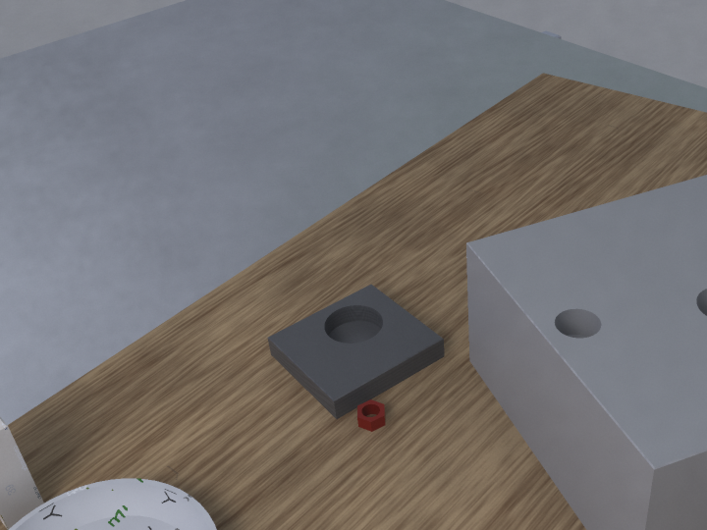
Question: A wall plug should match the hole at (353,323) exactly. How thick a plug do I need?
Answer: About 3.1 cm

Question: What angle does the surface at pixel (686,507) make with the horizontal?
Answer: About 90 degrees

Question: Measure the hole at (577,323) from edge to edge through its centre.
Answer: About 1.8 cm

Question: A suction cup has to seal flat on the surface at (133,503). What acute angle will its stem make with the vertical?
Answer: About 55 degrees

